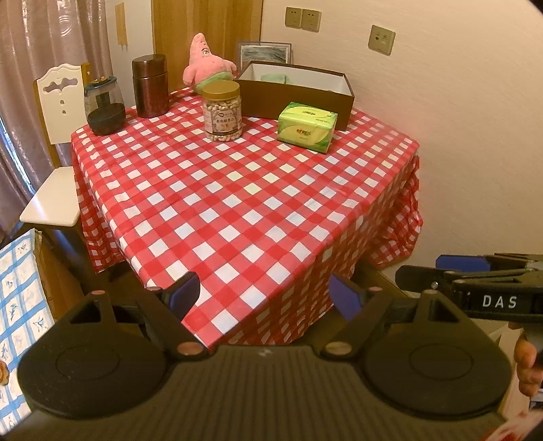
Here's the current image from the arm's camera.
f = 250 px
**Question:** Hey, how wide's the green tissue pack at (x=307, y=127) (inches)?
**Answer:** Approx. 5.5 in

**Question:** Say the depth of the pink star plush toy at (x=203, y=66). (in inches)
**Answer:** Approx. 29.3 in

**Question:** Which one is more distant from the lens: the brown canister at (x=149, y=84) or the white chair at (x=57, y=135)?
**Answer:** The white chair

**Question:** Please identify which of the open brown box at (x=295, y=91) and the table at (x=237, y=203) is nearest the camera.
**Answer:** The table

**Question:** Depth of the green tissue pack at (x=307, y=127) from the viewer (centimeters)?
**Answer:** Approx. 57.2 cm

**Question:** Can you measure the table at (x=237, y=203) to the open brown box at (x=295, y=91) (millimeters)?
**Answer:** Approx. 379 mm

